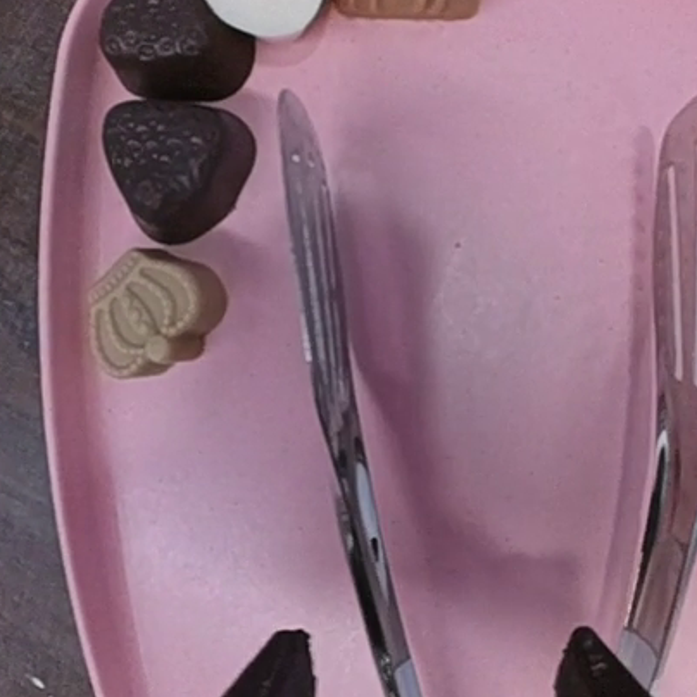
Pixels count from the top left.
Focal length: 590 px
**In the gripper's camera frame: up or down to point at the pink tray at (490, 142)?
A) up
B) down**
A

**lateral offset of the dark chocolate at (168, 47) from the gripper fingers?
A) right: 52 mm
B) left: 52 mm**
B

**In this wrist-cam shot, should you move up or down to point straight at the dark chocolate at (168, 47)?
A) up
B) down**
A

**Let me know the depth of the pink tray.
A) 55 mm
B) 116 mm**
B

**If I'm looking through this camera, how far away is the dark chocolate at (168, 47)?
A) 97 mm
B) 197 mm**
A

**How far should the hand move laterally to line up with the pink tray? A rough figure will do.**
Right: 12 mm.

